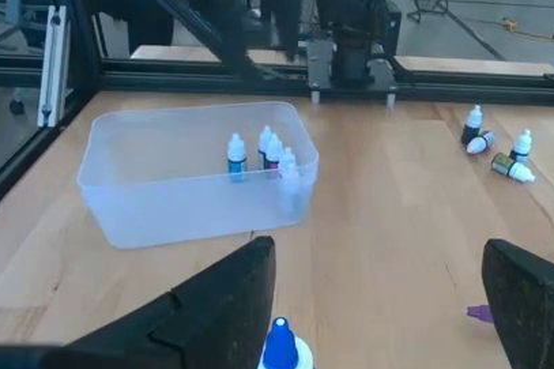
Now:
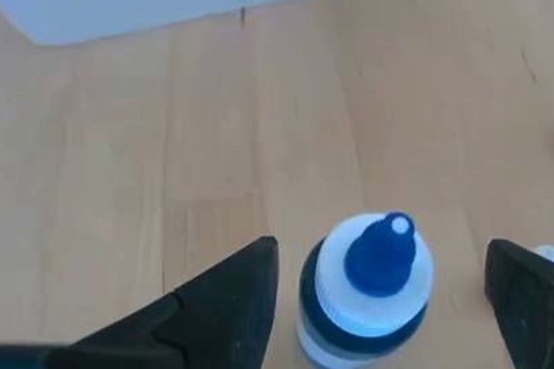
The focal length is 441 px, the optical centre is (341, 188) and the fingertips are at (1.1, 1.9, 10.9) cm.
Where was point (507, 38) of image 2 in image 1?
[432, 256]
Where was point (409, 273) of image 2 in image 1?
[297, 356]
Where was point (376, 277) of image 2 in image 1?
[277, 360]
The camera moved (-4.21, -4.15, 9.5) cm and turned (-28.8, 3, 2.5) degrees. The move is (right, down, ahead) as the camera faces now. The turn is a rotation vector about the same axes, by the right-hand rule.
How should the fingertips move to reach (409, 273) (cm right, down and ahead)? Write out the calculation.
In image 1: (297, 356)
Lens distortion: small
With the camera's turn undone = (297, 356) rotated by (28.8, -3, -2.5) degrees = (279, 129)
Parallax in y = 129 - 273 = -144 px
Pixels from centre = 129 - 188 = -59 px
Depth = (focal length * move down - pixels from centre * move ahead) / parallax = (441 * (-4.15) - (-59) * 9.5) / (-144) = (-1830.15 - (-560.5)) / (-144) = -1269.65 / (-144) = 8.8 cm
Right of the camera = (x - centre x) * depth / focal length = (409 - 341) * 8.8 / 441 = 1.4 cm
Down from the camera = (y - centre y) * depth / focal length = (273 - 188) * 8.8 / 441 = 1.7 cm
From the fingertips = (right, down, depth) - fingertips = (1.4, 1.7, 8.8) - (1.1, 1.9, 10.9) = (0.3, -0.2, -2.1) cm
If I closed now, would that point be between the fingertips? yes
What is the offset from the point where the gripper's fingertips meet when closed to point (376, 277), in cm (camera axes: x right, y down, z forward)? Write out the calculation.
In image 1: (277, 360)
Lens distortion: small
With the camera's turn undone = (277, 360) rotated by (28.8, -3, -2.5) degrees = (260, 133)
Parallax in y = 133 - 277 = -144 px
Pixels from centre = 133 - 188 = -55 px
Depth = (focal length * move down - pixels from centre * move ahead) / parallax = (441 * (-4.15) - (-55) * 9.5) / (-144) = (-1830.15 - (-522.5)) / (-144) = -1307.65 / (-144) = 9.1 cm
Right of the camera = (x - centre x) * depth / focal length = (376 - 341) * 9.1 / 441 = 0.7 cm
Down from the camera = (y - centre y) * depth / focal length = (277 - 188) * 9.1 / 441 = 1.8 cm
From the fingertips = (right, down, depth) - fingertips = (0.7, 1.8, 9.1) - (1.1, 1.9, 10.9) = (-0.4, -0.1, -1.8) cm
If I closed now, would that point be between the fingertips? yes
